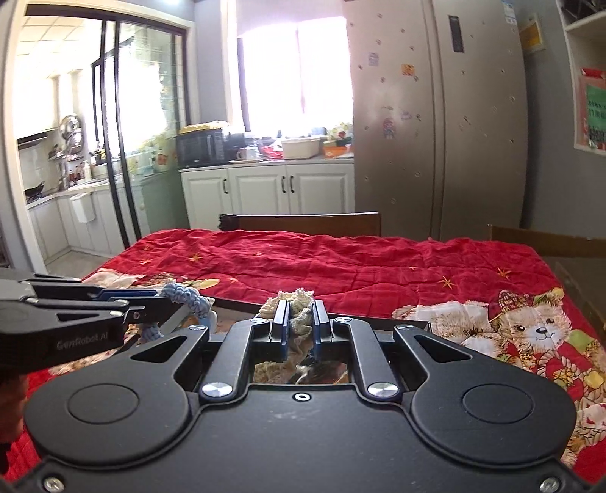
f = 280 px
[request] Depth to the point at (327,113), please.
[A] 202 cm [B] 1822 cm [C] 876 cm [D] 421 cm
[reply] A
[request] Is the point at (124,141) farther from the camera than the point at (246,143)?
[A] No [B] Yes
[reply] A
[request] When you look at this picture and think about how far things are from the camera, which would you say is nearer, the point at (312,49) or the point at (509,336)?
[A] the point at (509,336) [B] the point at (312,49)
[reply] A
